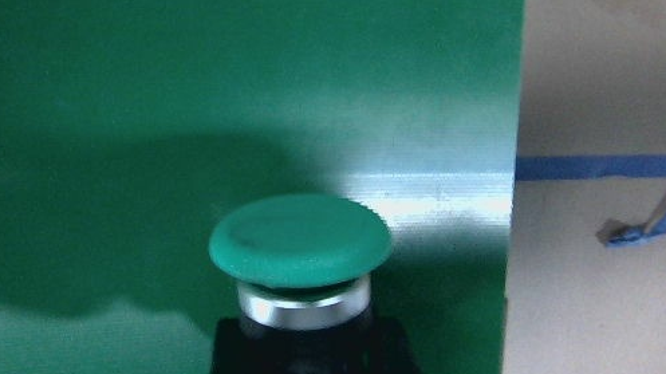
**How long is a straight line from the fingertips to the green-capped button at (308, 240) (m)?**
It's 0.040 metres.

